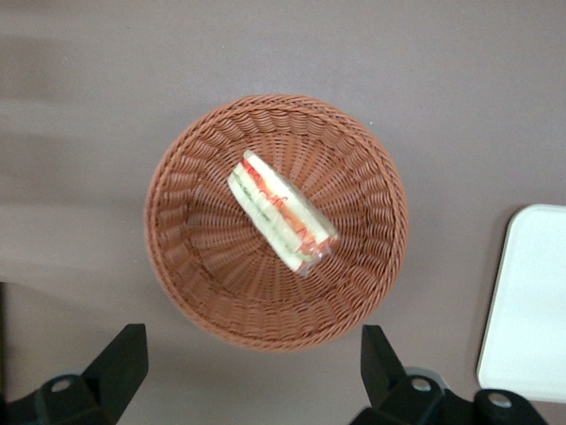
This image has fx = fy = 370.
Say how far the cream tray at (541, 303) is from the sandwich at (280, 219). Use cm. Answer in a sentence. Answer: It's about 38.3 cm.
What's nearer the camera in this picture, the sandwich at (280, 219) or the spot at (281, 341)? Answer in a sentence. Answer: The sandwich at (280, 219) is closer to the camera.
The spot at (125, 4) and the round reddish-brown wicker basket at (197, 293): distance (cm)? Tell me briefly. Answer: approx 34.6 cm
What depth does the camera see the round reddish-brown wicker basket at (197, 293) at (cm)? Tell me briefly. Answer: Maybe 44.4 cm.
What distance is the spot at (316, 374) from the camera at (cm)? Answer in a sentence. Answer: It's 50.0 cm away.
